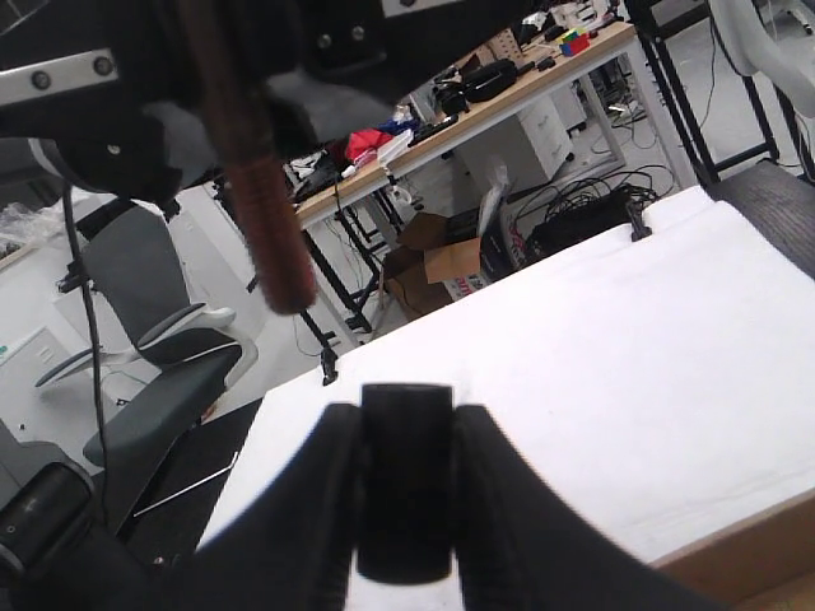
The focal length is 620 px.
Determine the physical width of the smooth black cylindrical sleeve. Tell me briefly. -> 1.5 cm wide.
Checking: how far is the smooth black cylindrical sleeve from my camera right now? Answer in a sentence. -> The smooth black cylindrical sleeve sits about 10.8 cm away.
